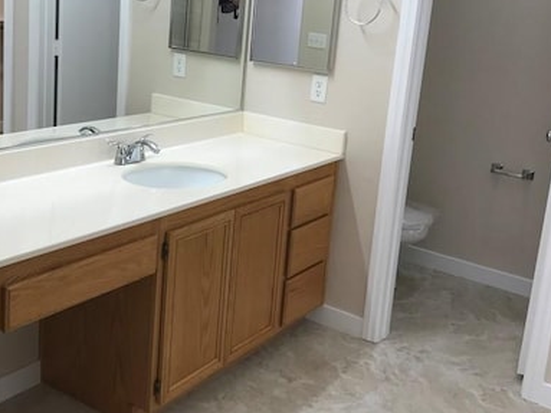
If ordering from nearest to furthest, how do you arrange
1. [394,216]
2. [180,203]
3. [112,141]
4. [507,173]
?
[180,203] → [112,141] → [394,216] → [507,173]

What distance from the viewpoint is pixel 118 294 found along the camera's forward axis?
7.57 feet

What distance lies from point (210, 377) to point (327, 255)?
793 mm

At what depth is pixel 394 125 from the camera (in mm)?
2934

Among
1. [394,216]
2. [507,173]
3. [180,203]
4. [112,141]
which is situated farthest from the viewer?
[507,173]

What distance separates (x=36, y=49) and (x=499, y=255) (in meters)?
2.64

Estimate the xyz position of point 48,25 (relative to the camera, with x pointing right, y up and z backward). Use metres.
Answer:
(-0.74, 0.59, -2.34)

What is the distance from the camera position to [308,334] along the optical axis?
324cm

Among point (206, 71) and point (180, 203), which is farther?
point (206, 71)

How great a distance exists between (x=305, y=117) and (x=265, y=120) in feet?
0.66

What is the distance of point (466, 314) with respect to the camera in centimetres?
359

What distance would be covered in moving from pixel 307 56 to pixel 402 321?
129 cm

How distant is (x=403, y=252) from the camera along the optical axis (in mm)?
4238

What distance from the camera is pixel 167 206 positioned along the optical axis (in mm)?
2154

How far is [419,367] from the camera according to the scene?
303 centimetres

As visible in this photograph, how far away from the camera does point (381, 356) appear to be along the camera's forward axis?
3.10 meters

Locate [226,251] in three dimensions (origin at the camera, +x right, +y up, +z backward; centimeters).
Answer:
(-17, -15, -249)

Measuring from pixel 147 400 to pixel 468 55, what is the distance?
2.48m

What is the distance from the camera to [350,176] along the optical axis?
3106mm

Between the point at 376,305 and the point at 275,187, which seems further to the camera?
the point at 376,305

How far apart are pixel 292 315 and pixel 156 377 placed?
0.83m

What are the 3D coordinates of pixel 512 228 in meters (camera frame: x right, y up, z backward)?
(1.23, -0.11, -3.88)

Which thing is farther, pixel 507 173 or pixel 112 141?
pixel 507 173
